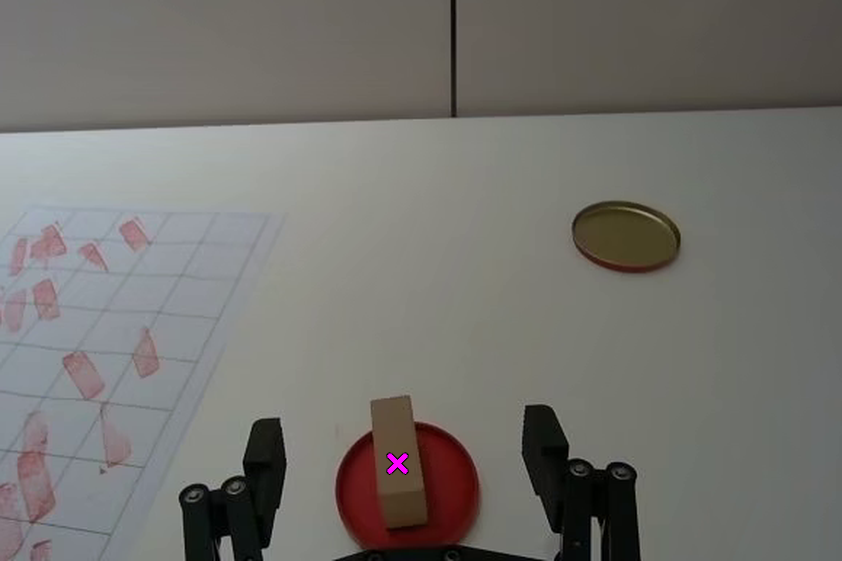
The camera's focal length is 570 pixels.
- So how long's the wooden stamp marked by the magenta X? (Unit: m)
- 0.05 meters.
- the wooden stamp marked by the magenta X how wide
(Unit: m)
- 0.02 meters.
